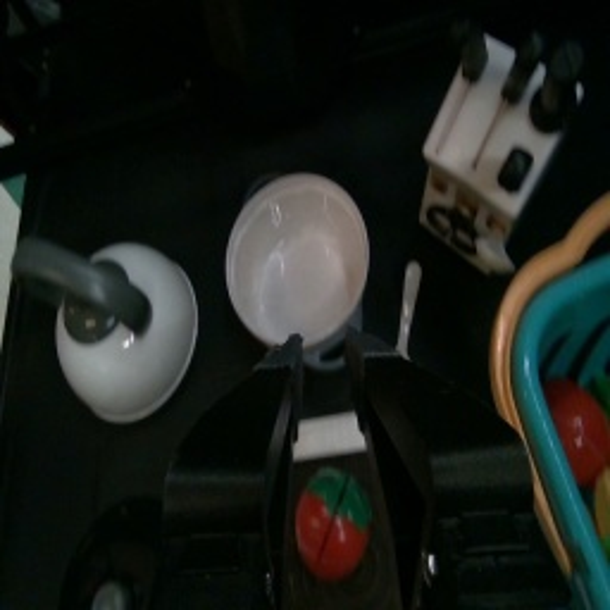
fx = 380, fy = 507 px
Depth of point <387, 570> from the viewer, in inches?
10.7 in

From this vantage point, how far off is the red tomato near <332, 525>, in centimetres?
25.6 cm

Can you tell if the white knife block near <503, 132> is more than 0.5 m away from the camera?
No

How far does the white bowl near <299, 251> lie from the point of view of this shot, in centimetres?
36.7 cm

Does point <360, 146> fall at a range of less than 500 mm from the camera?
Yes

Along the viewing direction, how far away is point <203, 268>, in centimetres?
38.1 cm

